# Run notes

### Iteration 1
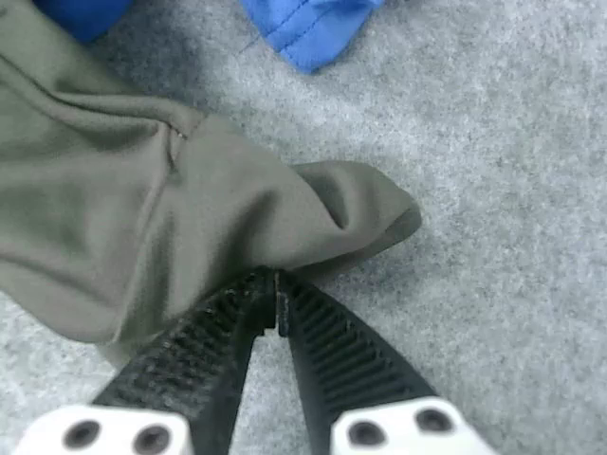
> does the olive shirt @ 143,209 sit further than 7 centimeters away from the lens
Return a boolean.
true
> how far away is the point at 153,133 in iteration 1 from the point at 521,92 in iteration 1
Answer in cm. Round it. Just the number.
12
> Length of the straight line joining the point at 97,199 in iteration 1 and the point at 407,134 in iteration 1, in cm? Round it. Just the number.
10

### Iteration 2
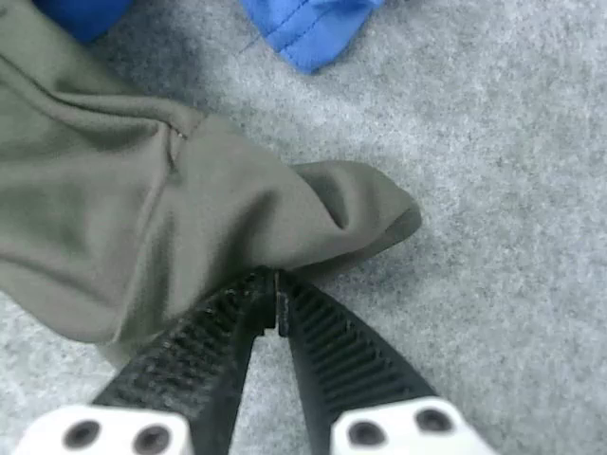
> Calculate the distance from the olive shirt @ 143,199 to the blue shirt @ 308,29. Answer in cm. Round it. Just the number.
7

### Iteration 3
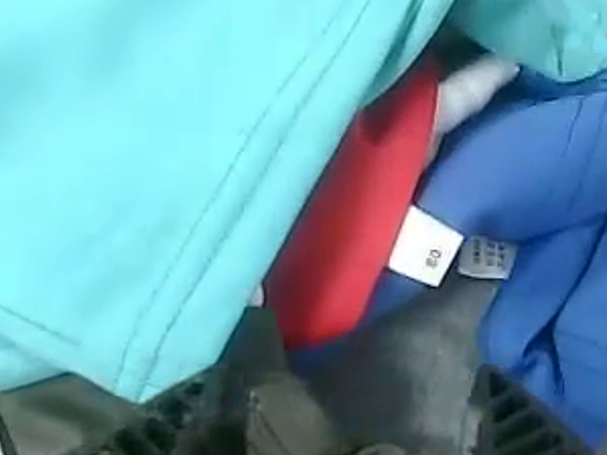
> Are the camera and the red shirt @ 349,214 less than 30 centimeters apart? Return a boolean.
true
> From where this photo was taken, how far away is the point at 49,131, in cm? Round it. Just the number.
22

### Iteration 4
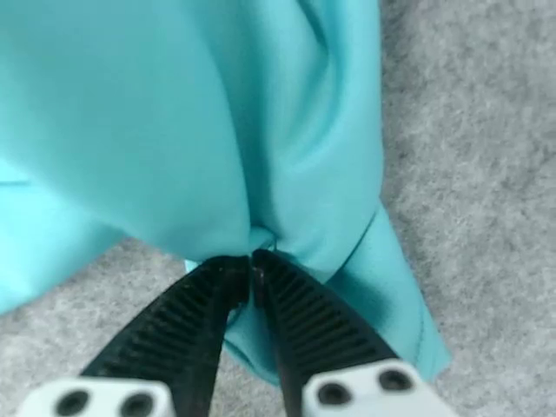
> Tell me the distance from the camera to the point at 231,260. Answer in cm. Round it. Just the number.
12
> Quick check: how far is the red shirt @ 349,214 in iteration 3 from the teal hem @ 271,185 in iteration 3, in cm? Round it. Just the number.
4

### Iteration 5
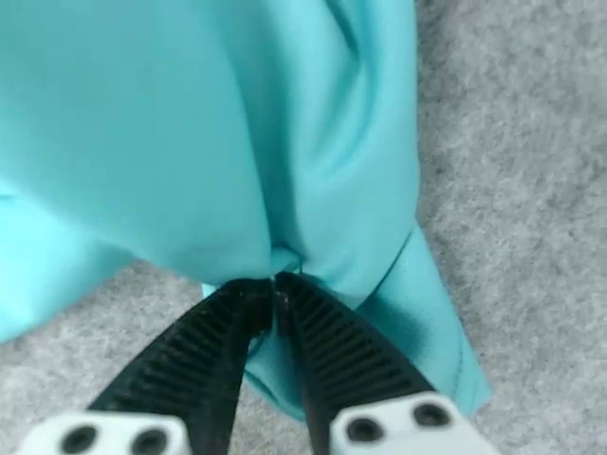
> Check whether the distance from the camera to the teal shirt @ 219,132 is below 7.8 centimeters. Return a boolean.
false

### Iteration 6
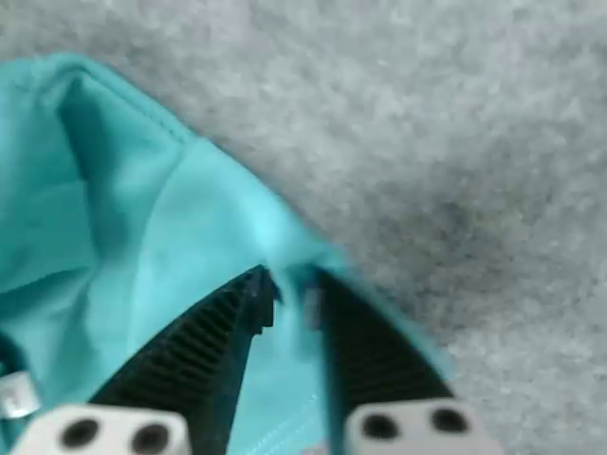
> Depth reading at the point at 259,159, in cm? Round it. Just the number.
10
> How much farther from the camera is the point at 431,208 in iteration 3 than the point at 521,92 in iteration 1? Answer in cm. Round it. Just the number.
9
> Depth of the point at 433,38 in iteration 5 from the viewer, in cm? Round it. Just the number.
10
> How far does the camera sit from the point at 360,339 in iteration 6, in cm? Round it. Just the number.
10
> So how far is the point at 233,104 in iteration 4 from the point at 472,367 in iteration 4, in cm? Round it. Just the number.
12
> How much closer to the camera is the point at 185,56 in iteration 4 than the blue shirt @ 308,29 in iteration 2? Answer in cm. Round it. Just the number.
3
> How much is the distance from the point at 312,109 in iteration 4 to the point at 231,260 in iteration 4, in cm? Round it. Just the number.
5
